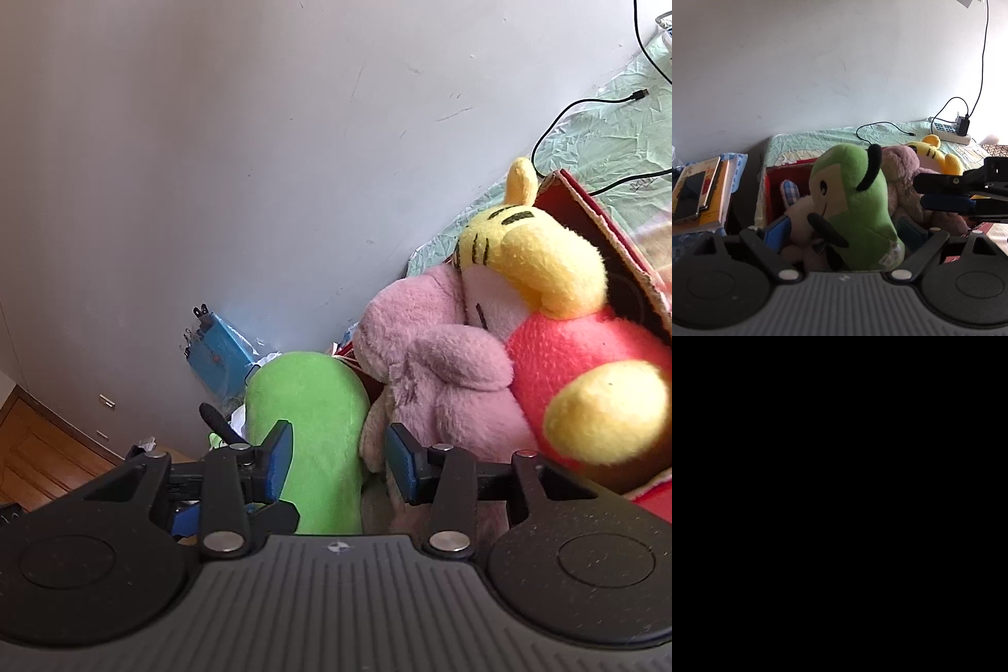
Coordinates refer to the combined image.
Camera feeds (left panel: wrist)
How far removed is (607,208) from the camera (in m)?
0.293

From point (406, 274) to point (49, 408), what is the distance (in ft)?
8.102

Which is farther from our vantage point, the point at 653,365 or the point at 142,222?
the point at 142,222

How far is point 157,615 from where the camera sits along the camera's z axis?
38mm

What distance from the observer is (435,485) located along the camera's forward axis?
9.3 cm

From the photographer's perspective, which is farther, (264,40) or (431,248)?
(431,248)

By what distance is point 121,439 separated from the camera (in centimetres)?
188.0

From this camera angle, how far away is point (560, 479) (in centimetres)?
7.6

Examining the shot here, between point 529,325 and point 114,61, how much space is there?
0.797 m

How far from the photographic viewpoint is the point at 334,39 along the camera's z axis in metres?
0.445

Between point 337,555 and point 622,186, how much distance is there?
0.409m

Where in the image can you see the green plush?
(313, 414)

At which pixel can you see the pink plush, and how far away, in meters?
(442, 362), 0.151 meters

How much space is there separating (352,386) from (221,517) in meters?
0.151

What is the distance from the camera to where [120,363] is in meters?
1.239

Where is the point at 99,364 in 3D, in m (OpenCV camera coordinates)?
(-0.925, 0.111, 1.296)

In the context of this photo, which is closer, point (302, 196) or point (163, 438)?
point (302, 196)

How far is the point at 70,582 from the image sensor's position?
0.038 m

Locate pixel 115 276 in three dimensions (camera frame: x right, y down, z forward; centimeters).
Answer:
(-59.9, -16.0, 91.5)
